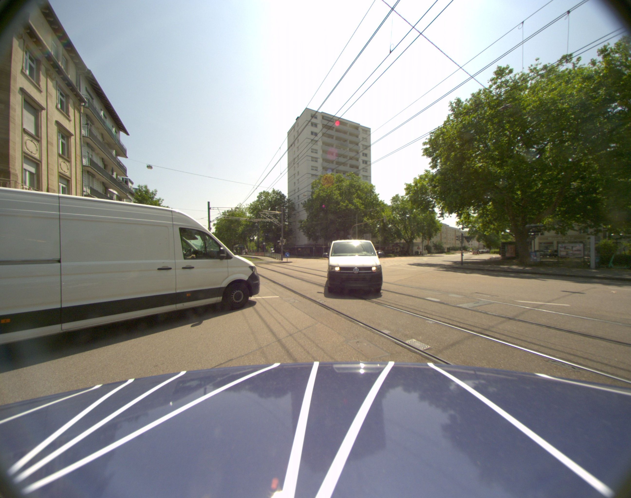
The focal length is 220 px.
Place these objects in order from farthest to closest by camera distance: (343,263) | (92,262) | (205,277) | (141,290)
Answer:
(343,263), (205,277), (141,290), (92,262)

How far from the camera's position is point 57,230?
351 cm

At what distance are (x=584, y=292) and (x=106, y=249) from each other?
48.0ft

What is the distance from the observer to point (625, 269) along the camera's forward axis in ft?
48.9

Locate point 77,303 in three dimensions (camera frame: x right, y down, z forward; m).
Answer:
(-3.86, 0.84, 3.57)

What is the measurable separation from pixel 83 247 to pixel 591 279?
2164 centimetres

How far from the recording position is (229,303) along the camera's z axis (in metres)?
5.61

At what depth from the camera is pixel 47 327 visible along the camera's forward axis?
332 centimetres

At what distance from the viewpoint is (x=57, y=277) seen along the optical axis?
3.44 metres

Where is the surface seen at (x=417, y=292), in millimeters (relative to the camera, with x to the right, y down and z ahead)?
(3693, 1512, 8100)

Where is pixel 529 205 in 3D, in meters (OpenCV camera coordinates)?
(29.74, -6.38, 30.99)

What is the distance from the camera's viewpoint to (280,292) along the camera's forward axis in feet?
28.5

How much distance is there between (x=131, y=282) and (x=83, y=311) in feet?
2.40

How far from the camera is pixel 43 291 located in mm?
3327

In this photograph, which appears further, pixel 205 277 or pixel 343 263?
pixel 343 263

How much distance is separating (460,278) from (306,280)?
8.57m

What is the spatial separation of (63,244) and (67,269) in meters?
0.40

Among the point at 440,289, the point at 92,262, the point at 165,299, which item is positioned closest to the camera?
the point at 92,262

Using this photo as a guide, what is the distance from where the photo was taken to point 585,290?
8.94 m

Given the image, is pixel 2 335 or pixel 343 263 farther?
pixel 343 263

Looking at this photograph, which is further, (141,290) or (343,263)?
(343,263)

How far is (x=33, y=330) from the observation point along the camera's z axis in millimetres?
3215

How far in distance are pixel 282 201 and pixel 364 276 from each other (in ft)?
213
